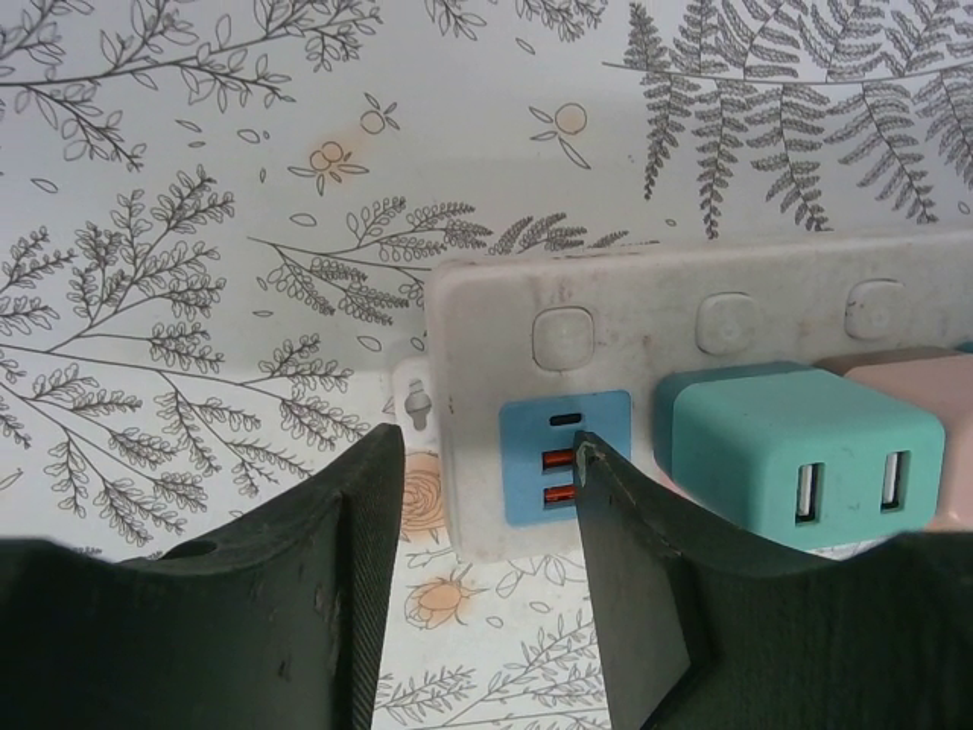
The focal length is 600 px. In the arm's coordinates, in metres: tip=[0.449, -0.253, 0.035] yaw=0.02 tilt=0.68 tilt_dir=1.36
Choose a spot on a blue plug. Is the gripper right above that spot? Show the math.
Blue plug: at (541, 426)
Spot straight below the gripper: (485, 441)
Gap right in the picture ≈ 0.013 m
Gap up in the picture ≈ 0.005 m
Picture right, in the arm's axes = (cos(yaw), sin(yaw)) = (cos(0.02), sin(0.02)) = (1.000, 0.020)
Picture up, in the arm's axes = (-sin(yaw), cos(yaw)) = (-0.020, 1.000)
Move = gap right × picture right + gap up × picture up = 0.013 × (1.000, 0.020) + 0.005 × (-0.020, 1.000) = (0.013, 0.005) m
New position = tip + move = (0.449, -0.253) + (0.013, 0.005) = (0.462, -0.248) m
Distance to move = √(0.013² + 0.005²) = 0.014 m
Lined up (within 0.02 m)? 0.014 < 0.02, so yes
